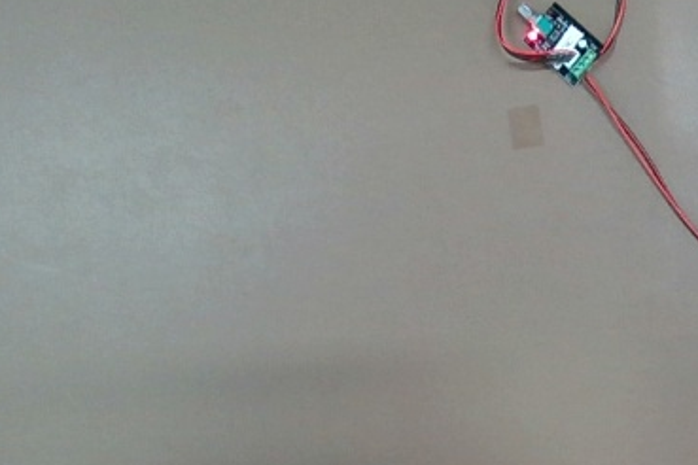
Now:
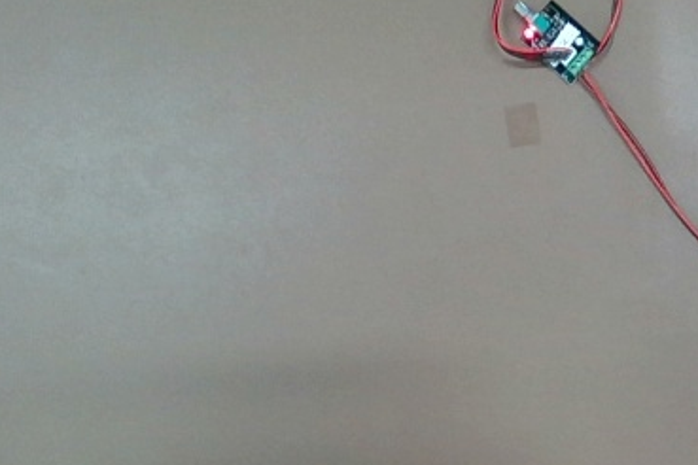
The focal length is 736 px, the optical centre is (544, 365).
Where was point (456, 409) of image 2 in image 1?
[458, 410]
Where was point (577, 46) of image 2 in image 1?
[580, 48]
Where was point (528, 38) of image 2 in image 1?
[531, 40]
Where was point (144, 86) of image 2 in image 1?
[147, 87]
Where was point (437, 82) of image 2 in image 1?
[440, 84]
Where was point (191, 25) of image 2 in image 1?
[194, 26]
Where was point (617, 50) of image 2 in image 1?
[620, 52]
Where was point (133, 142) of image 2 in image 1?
[135, 143]
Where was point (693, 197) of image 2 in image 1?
[695, 199]
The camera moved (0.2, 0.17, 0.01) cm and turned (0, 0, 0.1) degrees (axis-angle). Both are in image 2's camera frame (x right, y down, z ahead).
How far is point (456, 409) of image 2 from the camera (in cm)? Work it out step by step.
Match in image 1: (458, 410)
Lens distortion: small
Without the rotation = (458, 410) rotated by (0, 0, -0.1) degrees = (458, 410)
Disparity in x = 458 − 456 = 2 px, too small to triangulate
Estimated depth ≈ 58.3 cm
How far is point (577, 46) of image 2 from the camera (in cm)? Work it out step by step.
Match in image 1: (580, 48)
Lens distortion: small
Without the rotation = (580, 48) rotated by (0, 0, -0.1) degrees = (579, 48)
Disparity in x = 579 − 577 = 2 px, too small to triangulate
Estimated depth ≈ 52.3 cm
